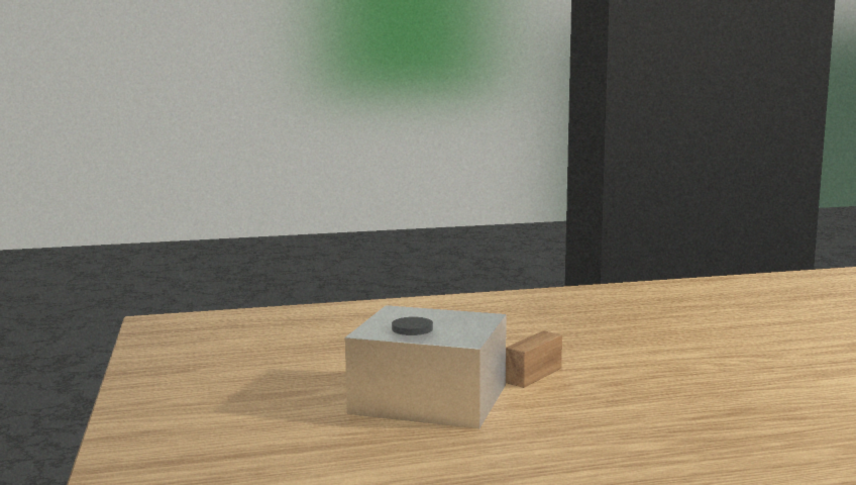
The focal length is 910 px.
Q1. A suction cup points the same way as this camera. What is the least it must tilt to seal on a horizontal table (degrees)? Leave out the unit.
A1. 78

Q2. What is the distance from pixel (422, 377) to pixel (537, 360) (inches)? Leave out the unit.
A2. 6

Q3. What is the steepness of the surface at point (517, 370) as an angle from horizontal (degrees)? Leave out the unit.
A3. 90

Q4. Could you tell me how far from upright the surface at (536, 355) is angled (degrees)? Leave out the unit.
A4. 0

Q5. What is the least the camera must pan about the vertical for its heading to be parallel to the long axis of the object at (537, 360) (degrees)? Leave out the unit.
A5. 39

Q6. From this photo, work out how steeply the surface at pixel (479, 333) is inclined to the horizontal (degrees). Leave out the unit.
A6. 0

